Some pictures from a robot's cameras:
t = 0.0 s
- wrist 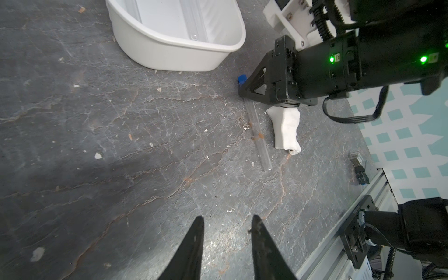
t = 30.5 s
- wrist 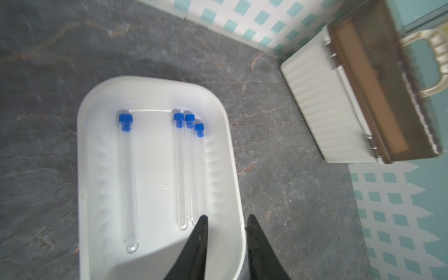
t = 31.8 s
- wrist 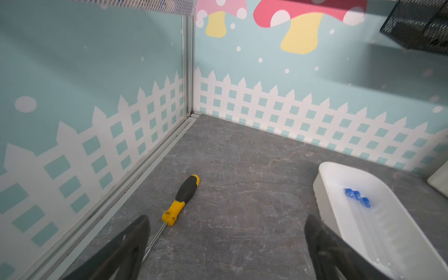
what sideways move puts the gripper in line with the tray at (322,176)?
8.9 in right
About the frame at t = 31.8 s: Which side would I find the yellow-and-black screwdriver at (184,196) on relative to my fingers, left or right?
left
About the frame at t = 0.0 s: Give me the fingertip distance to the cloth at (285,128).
8.3 in
